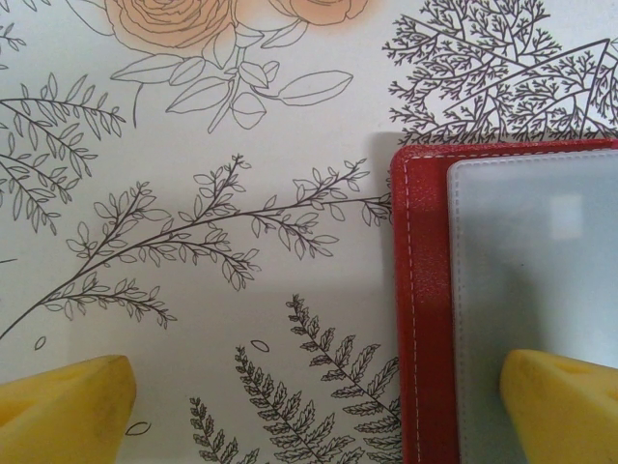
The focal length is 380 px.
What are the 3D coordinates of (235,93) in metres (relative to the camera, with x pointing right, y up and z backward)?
(-0.021, 0.037, -0.101)

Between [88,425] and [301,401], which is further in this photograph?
[301,401]

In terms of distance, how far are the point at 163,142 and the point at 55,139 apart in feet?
0.095

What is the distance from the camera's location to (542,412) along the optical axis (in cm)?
7.9

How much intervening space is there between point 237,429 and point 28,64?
0.112 meters

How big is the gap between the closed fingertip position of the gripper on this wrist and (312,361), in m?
0.006

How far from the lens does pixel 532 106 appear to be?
0.102m

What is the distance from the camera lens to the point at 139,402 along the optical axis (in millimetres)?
99

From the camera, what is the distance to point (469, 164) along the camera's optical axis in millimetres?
93

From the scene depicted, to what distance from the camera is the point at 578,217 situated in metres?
0.094

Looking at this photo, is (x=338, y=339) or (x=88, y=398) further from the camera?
(x=338, y=339)

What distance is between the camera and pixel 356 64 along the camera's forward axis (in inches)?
4.00

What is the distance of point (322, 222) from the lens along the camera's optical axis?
101mm

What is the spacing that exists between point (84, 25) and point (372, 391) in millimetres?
125

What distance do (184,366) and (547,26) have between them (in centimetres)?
13.5

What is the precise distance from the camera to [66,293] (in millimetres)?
99

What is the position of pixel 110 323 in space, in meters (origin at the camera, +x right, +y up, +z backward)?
(-0.054, -0.024, -0.099)

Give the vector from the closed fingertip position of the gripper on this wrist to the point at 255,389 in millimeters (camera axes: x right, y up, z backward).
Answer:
(-17, -7, -6)

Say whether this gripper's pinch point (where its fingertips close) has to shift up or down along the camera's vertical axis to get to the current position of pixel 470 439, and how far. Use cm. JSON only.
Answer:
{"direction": "down", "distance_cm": 1.8}

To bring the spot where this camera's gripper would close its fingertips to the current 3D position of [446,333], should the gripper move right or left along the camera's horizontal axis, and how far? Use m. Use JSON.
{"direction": "right", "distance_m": 0.032}

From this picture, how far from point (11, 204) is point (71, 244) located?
0.064 ft

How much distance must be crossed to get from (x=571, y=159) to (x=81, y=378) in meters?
0.124

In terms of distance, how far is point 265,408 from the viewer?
3.91 inches

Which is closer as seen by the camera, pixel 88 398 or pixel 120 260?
pixel 88 398

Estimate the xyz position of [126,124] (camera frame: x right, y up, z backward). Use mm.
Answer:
(-50, 29, -100)
